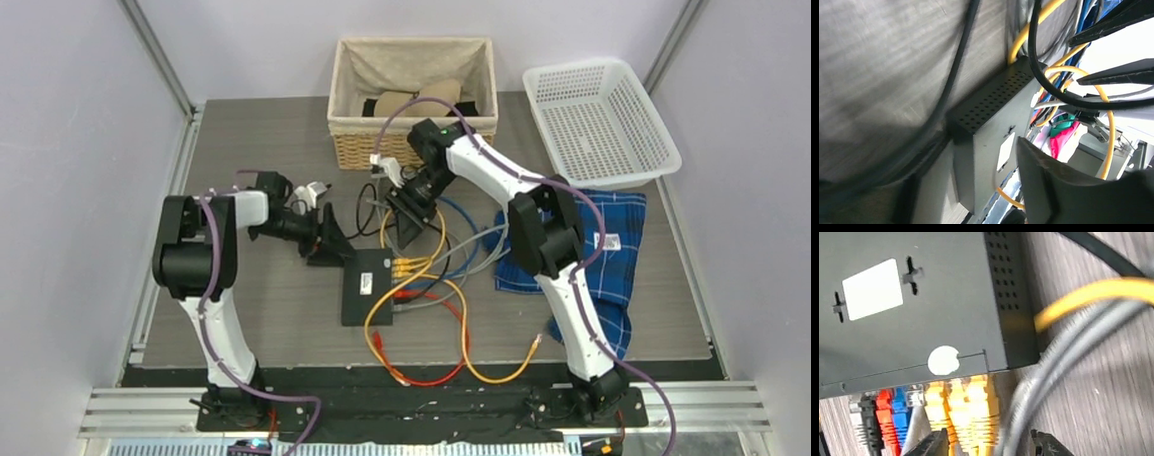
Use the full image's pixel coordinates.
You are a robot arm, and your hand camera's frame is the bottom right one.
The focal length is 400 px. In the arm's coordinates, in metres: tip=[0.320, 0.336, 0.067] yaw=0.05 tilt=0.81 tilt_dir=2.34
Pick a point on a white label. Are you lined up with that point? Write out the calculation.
White label: at (872, 289)
Where the gripper would land if it went straight down: (1051, 405)
Offset right in the image ≈ -0.092 m
Offset up in the image ≈ 0.052 m
Image right, in the arm's axes = (cos(yaw), sin(yaw)) = (cos(0.05), sin(0.05)) = (0.999, 0.050)
Image up, in the arm's axes = (-sin(yaw), cos(yaw)) = (-0.050, 0.999)
Move = offset right · image right + offset up · image up = -0.092 · (0.999, 0.050) + 0.052 · (-0.050, 0.999) = (-0.095, 0.047) m
New position = tip + move = (0.320, 0.336) + (-0.095, 0.047) = (0.225, 0.383) m
Length of the move = √((-0.095)² + 0.047²) = 0.106 m
Lined up (within 0.02 m)? 0.106 ≥ 0.02, so no
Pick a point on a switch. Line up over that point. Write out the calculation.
Switch: at (904, 292)
Where the gripper would land if it went straight down: (1051, 405)
Offset right in the image ≈ -0.068 m
Offset up in the image ≈ 0.051 m
Image right, in the arm's axes = (cos(yaw), sin(yaw)) = (cos(0.05), sin(0.05)) = (0.999, 0.050)
Image up, in the arm's axes = (-sin(yaw), cos(yaw)) = (-0.050, 0.999)
Move = offset right · image right + offset up · image up = -0.068 · (0.999, 0.050) + 0.051 · (-0.050, 0.999) = (-0.070, 0.048) m
New position = tip + move = (0.320, 0.336) + (-0.070, 0.048) = (0.250, 0.384) m
Length of the move = √((-0.070)² + 0.048²) = 0.085 m
Lined up to begin with (within 0.02 m)? 0.085 ≥ 0.02, so no
